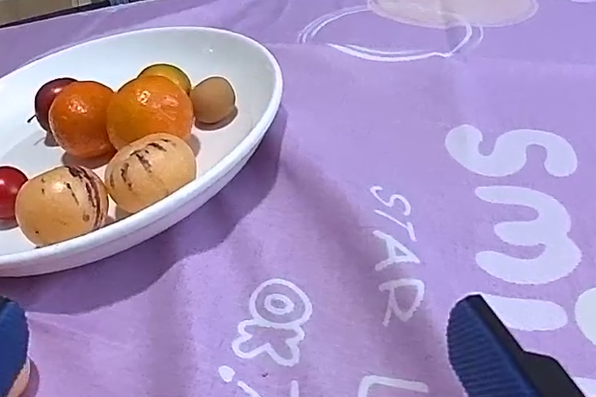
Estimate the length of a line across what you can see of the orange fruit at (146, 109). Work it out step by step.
Real size ≈ 4.7 cm
Opposite edges: (106, 115), (190, 103)
Size in pixels = √((190 − 106)² + (115 − 103)²) = 85 px
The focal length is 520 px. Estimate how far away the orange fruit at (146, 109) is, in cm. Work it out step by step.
Depth = focal length × real size ÷ size in pixels = 520 × 4.7 ÷ 85 = 28.8 cm
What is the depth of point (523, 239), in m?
0.203
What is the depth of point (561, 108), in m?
0.274
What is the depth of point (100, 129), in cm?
29.3
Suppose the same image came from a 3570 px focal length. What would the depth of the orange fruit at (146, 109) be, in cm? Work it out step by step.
Depth = focal length × real size ÷ size in pixels = 3570 × 4.7 ÷ 85 = 197.4 cm
